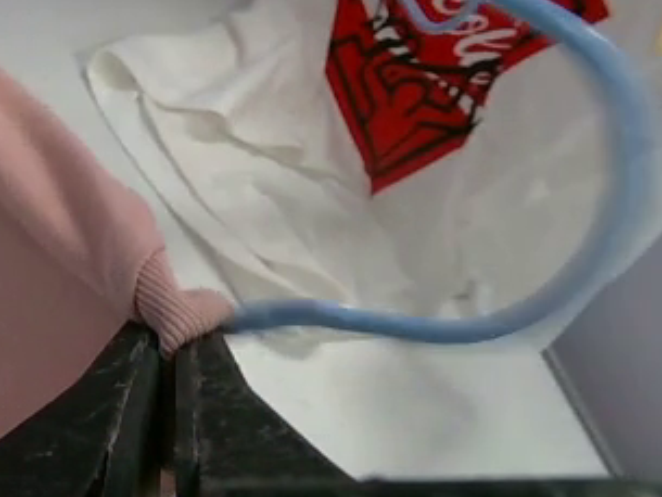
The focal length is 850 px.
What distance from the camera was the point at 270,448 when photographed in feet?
0.29

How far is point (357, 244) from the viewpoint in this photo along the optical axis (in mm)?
690

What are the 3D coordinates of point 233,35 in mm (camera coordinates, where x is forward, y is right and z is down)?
(720, -84, -182)

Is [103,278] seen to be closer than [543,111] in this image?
Yes

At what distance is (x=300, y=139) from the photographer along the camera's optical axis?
0.71m

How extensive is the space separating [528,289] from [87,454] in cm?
51.1

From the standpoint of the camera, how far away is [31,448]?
8.4 centimetres

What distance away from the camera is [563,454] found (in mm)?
737

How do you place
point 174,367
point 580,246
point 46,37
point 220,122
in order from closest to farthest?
point 174,367
point 580,246
point 46,37
point 220,122

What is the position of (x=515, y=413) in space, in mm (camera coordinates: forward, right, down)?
(725, 148, 135)

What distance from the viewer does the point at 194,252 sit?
1.937ft

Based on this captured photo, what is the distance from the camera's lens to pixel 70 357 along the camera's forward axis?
14.7cm

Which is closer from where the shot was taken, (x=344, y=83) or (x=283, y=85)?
(x=283, y=85)

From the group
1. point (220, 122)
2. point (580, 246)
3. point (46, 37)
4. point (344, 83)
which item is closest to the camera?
point (580, 246)

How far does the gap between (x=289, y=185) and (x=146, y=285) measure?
1.802 ft

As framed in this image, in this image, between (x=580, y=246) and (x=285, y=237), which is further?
(x=285, y=237)

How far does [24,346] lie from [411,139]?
581 millimetres

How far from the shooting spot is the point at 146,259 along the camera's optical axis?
135 millimetres

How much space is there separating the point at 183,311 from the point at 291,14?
0.66m

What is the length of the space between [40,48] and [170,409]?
539 millimetres

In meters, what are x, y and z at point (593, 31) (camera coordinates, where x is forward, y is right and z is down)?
(0.586, 0.170, -0.143)

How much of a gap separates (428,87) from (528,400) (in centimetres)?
27.5

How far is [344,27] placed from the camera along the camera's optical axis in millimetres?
779
